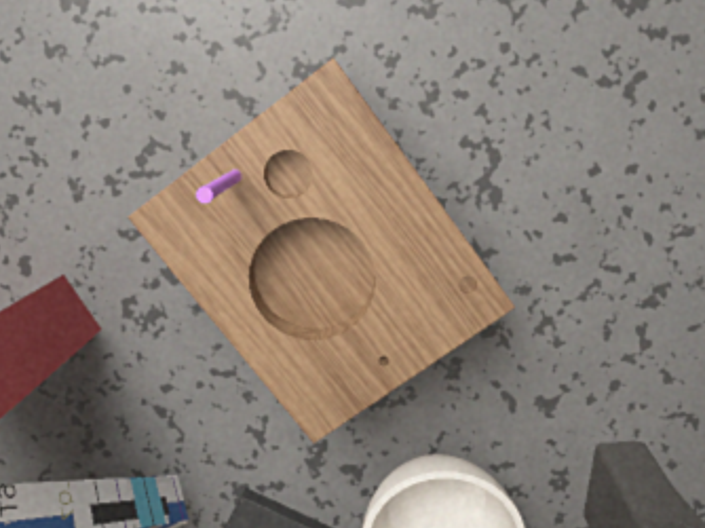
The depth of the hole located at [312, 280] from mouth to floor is 1.3 centimetres.
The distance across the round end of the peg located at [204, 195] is 0.5 centimetres.
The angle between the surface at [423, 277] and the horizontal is 0°.
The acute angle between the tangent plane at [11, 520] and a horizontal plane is 90°.
